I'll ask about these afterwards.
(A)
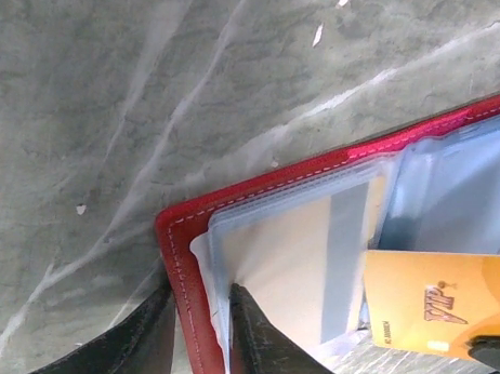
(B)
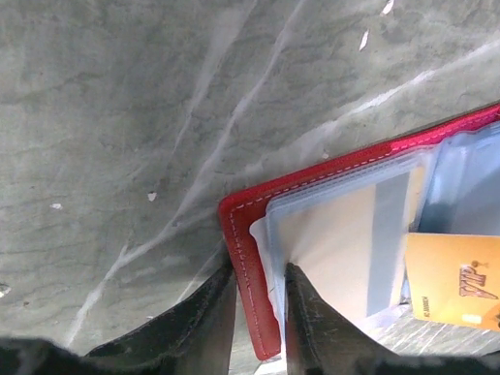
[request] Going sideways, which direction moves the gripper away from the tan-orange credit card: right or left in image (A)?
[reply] left
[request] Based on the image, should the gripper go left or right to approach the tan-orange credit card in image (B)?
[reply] right
